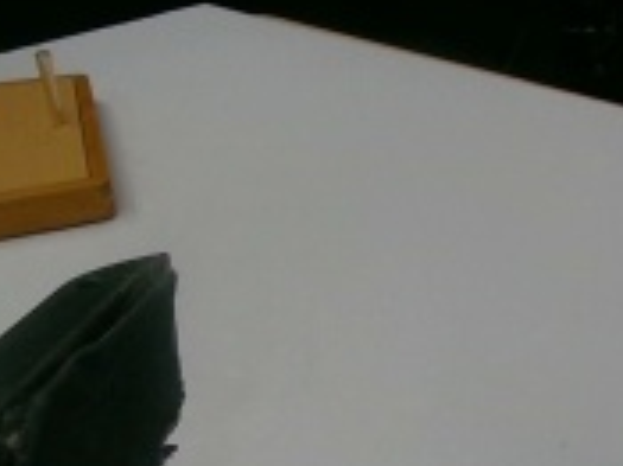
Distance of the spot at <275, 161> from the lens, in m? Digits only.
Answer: 0.445
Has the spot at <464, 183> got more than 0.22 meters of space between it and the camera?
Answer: yes
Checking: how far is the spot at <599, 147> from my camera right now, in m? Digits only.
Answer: 0.442
